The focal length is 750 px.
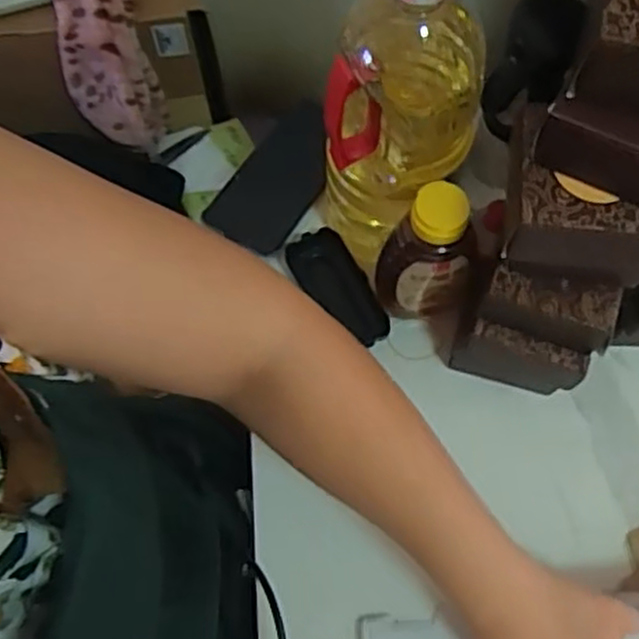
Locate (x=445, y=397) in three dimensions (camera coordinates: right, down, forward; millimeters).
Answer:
(105, 64, 616)

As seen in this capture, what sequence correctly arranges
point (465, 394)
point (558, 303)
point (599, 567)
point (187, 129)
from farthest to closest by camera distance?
point (187, 129) → point (465, 394) → point (599, 567) → point (558, 303)

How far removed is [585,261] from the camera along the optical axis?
449 millimetres

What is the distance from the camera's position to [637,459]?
0.596m

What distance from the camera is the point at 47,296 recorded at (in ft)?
0.970

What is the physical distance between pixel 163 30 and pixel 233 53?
0.143 meters

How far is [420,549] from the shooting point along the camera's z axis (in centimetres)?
44.9

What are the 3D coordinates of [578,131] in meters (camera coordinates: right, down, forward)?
(0.141, -0.102, 0.396)

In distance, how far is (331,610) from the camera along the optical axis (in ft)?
1.807

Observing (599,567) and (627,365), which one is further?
(627,365)

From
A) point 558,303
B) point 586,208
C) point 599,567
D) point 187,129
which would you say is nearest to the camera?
point 586,208

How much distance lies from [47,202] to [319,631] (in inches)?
14.98

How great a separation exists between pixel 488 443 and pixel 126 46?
47.7 centimetres

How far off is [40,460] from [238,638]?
1.054ft

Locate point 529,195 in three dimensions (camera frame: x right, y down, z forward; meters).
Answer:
(0.120, -0.071, 0.419)

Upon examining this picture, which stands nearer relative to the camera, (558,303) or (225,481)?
(558,303)

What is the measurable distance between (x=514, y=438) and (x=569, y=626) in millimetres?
174

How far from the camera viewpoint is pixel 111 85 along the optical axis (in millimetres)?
708

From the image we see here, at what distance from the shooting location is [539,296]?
497 millimetres

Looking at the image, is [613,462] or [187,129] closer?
[613,462]

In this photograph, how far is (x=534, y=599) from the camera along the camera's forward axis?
0.447 m

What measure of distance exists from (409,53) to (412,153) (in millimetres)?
69

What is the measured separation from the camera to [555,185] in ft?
1.395
